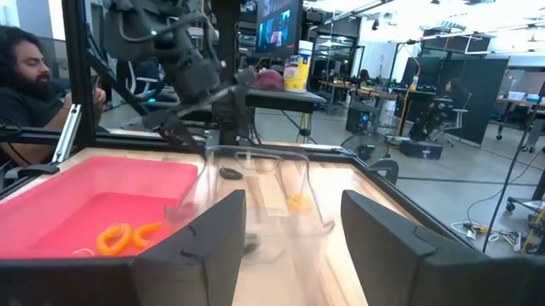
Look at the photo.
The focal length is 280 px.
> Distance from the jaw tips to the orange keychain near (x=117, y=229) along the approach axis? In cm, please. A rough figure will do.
about 23 cm
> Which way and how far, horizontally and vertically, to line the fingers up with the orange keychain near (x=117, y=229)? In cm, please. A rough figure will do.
left: 23 cm, then down: 18 cm
